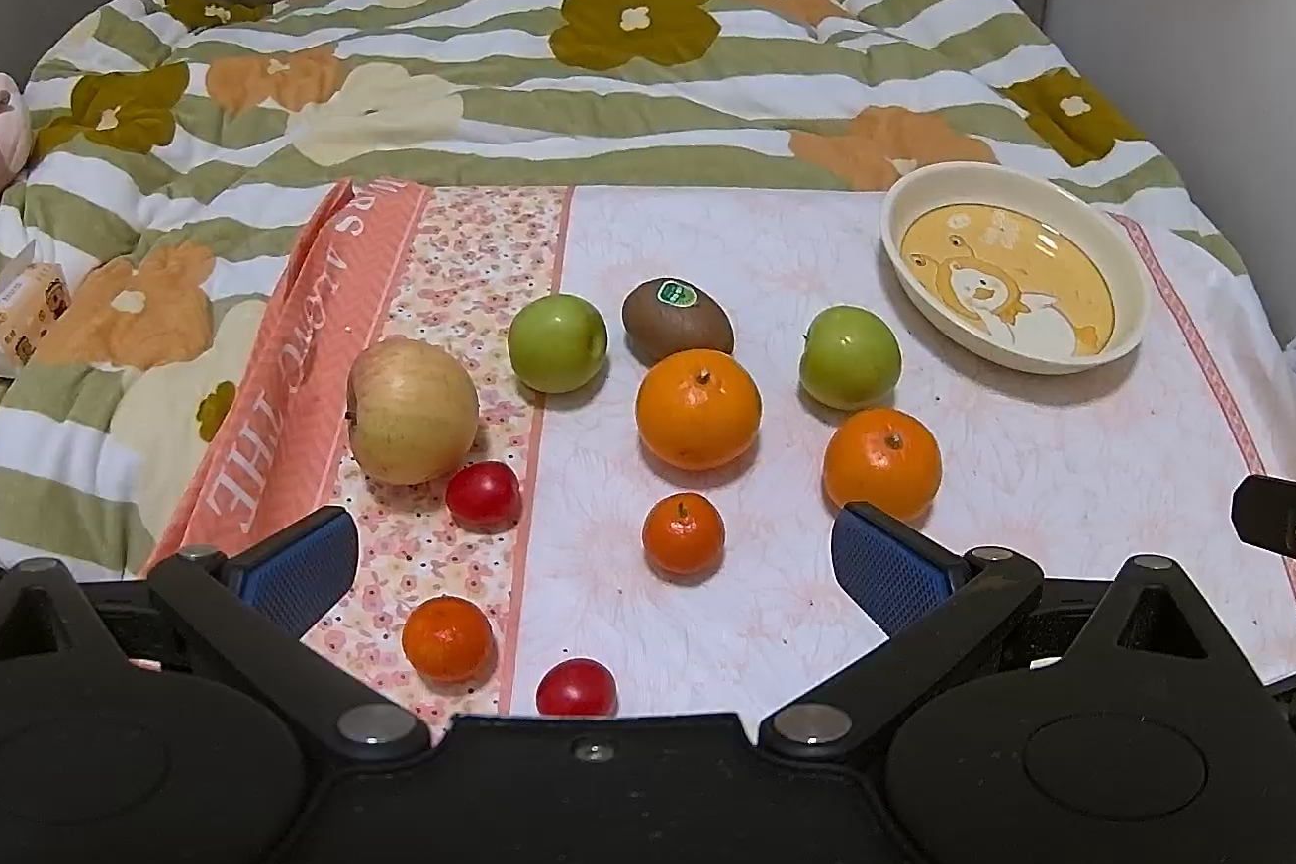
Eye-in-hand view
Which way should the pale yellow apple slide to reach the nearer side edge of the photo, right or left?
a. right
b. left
b
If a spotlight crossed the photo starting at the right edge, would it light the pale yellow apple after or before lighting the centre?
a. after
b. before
a
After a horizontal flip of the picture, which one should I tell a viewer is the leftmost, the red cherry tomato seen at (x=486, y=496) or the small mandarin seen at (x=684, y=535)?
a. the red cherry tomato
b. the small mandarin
b
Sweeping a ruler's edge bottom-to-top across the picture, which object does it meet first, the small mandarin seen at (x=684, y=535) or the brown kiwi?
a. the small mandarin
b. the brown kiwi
a
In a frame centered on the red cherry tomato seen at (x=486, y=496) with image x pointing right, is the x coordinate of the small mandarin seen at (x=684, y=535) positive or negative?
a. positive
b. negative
a
